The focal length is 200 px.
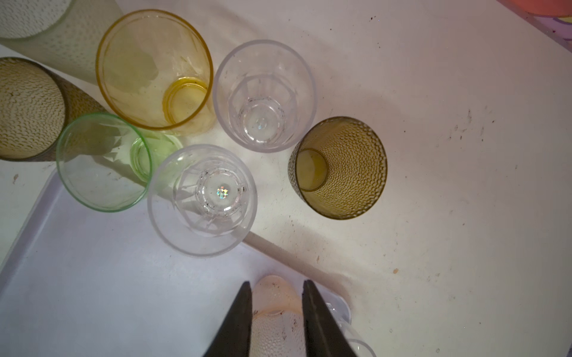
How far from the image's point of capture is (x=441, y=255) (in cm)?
28.2

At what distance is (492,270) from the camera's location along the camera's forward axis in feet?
0.97

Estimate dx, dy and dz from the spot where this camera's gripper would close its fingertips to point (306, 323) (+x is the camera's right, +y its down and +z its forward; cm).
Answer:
(1.2, 0.5, -1.3)

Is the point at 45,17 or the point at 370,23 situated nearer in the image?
the point at 45,17

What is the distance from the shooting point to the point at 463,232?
287 millimetres

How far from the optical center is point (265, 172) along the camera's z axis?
251 millimetres

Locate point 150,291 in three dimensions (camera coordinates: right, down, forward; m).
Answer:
(-0.153, 0.129, 0.243)

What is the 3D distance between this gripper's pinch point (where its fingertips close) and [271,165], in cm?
16.9

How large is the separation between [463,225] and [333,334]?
0.34 meters

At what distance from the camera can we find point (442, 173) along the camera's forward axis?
0.28 m

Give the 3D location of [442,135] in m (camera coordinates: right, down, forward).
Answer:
(0.233, -0.056, 0.280)

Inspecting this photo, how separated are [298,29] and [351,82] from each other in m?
0.09

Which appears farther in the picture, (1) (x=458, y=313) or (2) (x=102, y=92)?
(1) (x=458, y=313)

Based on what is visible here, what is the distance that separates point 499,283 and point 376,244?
0.21m

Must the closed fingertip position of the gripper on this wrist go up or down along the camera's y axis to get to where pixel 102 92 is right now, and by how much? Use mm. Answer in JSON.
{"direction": "up", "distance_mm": 110}

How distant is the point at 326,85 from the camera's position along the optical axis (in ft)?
0.85

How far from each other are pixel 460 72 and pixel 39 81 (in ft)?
1.52

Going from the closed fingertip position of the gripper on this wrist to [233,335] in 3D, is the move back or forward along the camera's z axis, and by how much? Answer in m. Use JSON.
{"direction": "back", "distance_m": 0.033}

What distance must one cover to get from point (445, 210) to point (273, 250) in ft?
0.81

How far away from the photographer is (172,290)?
246 mm

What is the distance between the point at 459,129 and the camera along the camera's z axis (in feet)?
0.93

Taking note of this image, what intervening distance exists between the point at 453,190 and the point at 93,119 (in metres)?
0.42

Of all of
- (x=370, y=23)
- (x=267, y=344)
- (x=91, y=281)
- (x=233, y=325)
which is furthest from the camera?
(x=370, y=23)

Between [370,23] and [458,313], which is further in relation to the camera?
[458,313]

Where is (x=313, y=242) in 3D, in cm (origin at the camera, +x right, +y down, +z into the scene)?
(4.8, 7.8, 26.0)

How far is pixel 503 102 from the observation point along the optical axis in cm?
29.0

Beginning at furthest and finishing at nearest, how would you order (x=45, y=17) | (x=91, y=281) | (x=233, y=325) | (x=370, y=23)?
(x=370, y=23)
(x=91, y=281)
(x=45, y=17)
(x=233, y=325)
